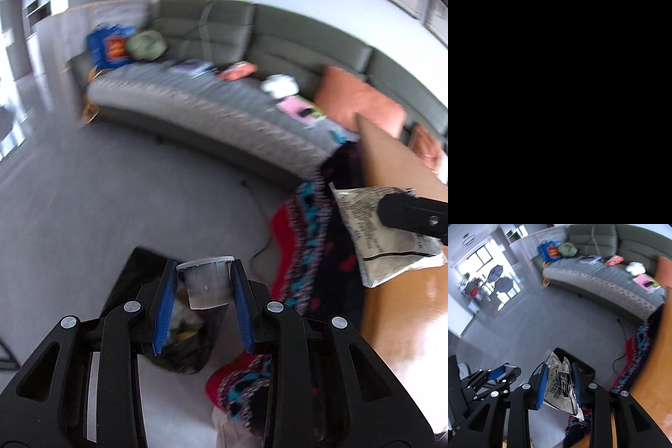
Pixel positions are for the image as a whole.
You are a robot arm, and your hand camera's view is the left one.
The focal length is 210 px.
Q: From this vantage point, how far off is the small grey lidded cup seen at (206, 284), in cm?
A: about 10 cm
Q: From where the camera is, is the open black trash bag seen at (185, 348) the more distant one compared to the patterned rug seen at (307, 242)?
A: no
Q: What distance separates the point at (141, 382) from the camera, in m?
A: about 0.59 m
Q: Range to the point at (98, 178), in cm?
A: about 105 cm
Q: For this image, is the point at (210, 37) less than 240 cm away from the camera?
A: yes
